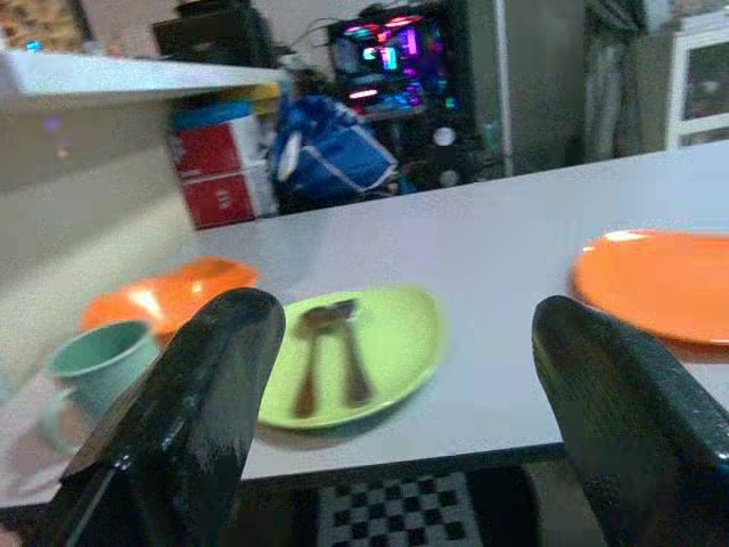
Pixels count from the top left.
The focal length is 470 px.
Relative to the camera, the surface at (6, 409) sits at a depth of 0.452 meters.
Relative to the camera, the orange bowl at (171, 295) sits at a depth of 0.557 meters.
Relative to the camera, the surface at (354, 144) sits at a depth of 0.997 meters.
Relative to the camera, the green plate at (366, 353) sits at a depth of 0.415 meters.
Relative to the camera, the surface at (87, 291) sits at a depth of 0.652 meters.
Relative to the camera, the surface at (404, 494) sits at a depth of 0.815 meters.
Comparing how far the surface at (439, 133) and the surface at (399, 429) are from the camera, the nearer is the surface at (399, 429).
